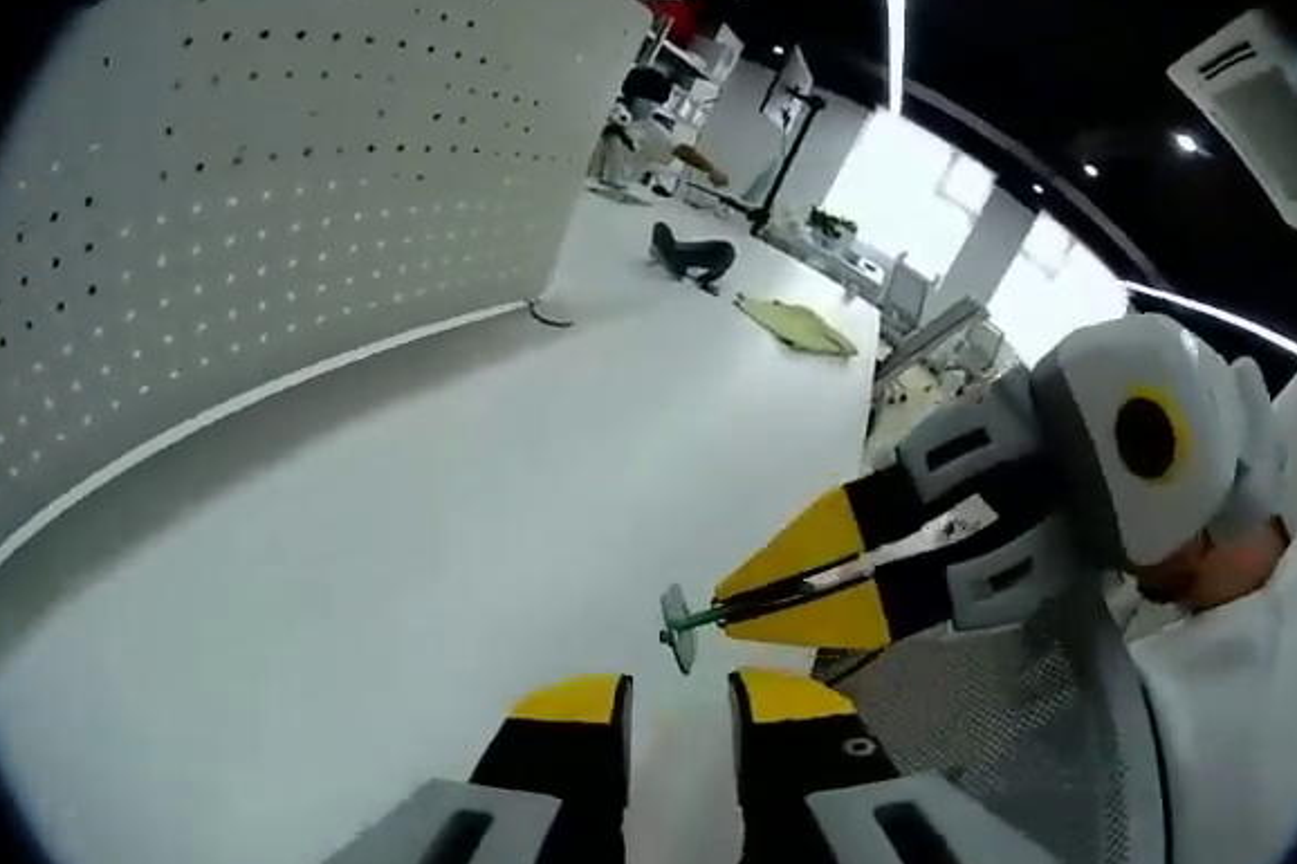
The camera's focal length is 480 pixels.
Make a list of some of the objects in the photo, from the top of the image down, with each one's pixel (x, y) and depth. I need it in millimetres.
- green potted plant: [835, 232], 3482 mm
- black object: [712, 259], 850 mm
- gray mesh chair: [905, 292], 3331 mm
- yellow-green cloth: [797, 326], 871 mm
- gray mesh chair: [974, 355], 4015 mm

